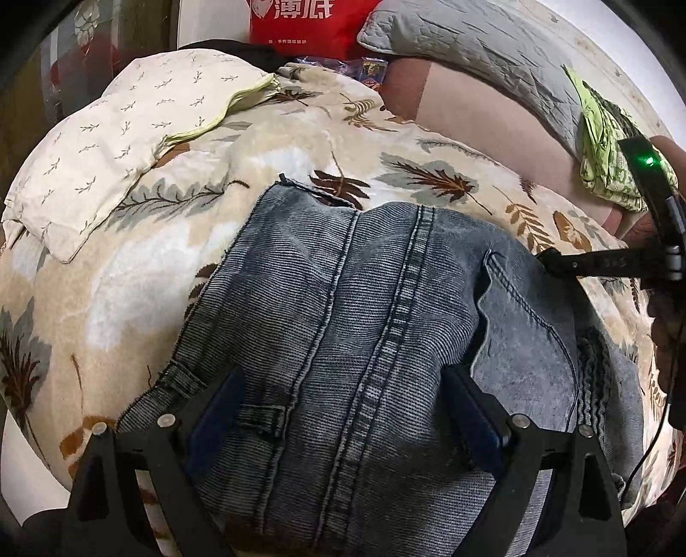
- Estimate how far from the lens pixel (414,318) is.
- It's roughly 11.3 cm from the lens.
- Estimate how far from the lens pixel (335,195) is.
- It's roughly 21.8 cm from the lens.
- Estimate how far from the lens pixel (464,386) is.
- It's roughly 8.8 cm from the lens.
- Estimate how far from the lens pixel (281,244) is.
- It's roughly 13.7 cm from the lens.
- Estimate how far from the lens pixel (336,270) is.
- It's roughly 12.8 cm from the lens.
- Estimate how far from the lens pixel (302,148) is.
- It's roughly 20.1 cm from the lens.
